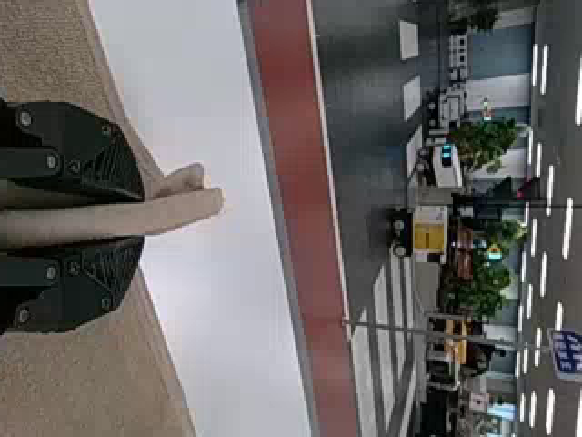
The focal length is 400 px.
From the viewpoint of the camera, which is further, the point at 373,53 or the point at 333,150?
the point at 373,53

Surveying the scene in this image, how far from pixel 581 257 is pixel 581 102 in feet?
8.782

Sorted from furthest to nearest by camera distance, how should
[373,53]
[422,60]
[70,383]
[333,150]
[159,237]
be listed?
[422,60]
[373,53]
[333,150]
[159,237]
[70,383]

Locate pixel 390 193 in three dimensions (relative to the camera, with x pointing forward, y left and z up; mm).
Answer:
(5334, -1322, 330)

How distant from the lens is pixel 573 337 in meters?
2.835

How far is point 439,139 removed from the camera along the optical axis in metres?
8.592

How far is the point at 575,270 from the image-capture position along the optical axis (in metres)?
7.090

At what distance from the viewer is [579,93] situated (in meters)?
6.976

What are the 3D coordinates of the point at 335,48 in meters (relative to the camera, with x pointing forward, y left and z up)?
(3.414, -0.383, 1.476)

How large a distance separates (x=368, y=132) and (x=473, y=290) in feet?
22.876

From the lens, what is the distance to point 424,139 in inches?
320.78

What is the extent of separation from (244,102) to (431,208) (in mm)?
5265

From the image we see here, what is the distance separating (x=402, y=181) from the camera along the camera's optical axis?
19.974ft

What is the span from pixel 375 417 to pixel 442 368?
379.5 centimetres

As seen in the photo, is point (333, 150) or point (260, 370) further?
point (333, 150)

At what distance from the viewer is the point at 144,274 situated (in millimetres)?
343

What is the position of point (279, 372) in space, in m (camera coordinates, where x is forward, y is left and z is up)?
(0.576, 0.018, -0.225)

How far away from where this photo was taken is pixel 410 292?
21.602 ft

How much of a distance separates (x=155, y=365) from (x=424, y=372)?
8457 mm

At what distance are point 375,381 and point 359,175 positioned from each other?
2394 mm

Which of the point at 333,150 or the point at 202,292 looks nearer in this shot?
the point at 202,292

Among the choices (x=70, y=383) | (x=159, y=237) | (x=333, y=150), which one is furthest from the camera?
(x=333, y=150)

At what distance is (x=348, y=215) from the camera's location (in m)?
3.772
